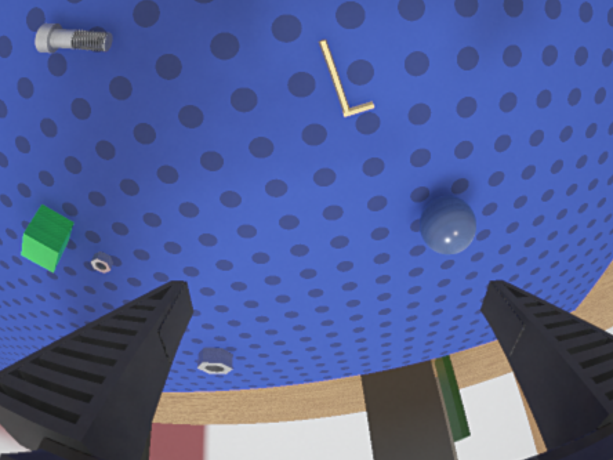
Quick one: depth of the hex key at [338, 83]?
14.8 cm.

So how far away from us is the cube at [46, 238] in this picture?
17.7 cm.

Which of the ball at [448, 224] and the surface at [249, 278] is at the greater distance from the camera?
The surface at [249, 278].

Could you figure out which of the nut at [101, 265] and the bolt at [71, 39] is farther away?
The nut.

Depth estimate for the surface at [579, 122], please.
16.6 cm.

